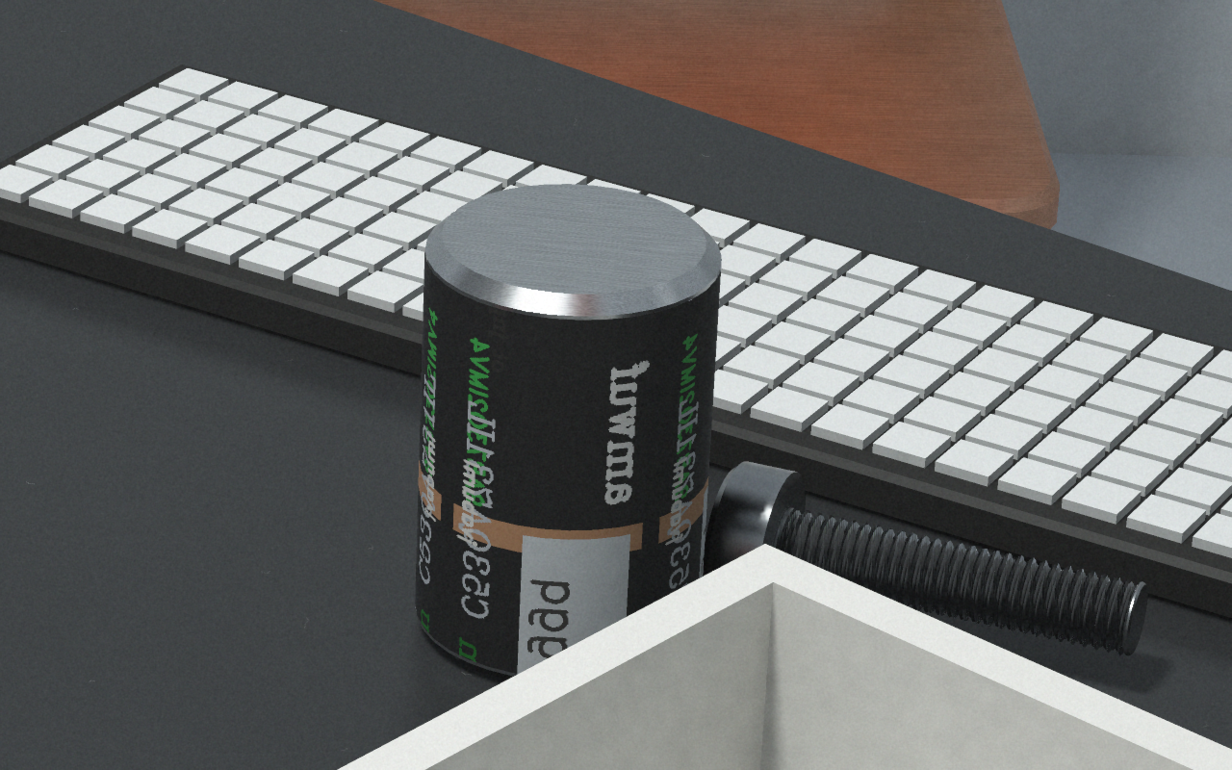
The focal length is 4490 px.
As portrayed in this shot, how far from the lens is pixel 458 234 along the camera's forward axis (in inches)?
44.00

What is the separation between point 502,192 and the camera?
114.2 centimetres

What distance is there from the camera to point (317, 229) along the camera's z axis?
1340 mm

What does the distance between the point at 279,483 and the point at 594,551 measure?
0.14 metres

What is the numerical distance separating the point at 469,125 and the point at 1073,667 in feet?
1.24

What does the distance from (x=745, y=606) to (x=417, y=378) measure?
11.02 inches

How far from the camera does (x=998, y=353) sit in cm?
128.5

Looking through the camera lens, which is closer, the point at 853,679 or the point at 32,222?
the point at 853,679

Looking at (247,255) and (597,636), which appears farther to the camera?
(247,255)

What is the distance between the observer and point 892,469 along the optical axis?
122.4 cm

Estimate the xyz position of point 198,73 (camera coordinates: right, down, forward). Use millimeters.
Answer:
(-134, -100, 1444)

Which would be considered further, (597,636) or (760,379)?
(760,379)

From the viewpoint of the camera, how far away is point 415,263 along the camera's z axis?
132.2 centimetres

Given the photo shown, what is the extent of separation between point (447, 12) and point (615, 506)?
1677mm

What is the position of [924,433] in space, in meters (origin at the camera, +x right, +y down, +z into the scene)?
(0.085, 0.013, 1.237)

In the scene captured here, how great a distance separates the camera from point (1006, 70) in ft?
8.93

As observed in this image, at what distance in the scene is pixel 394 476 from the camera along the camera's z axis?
4.058ft
